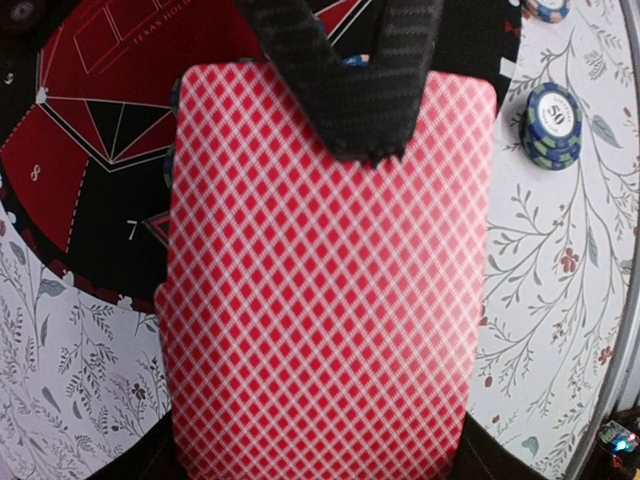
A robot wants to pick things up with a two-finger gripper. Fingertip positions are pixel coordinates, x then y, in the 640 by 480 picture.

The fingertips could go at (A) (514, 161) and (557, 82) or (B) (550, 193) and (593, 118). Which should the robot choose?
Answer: A

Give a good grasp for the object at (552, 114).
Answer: [[535, 77], [552, 182]]

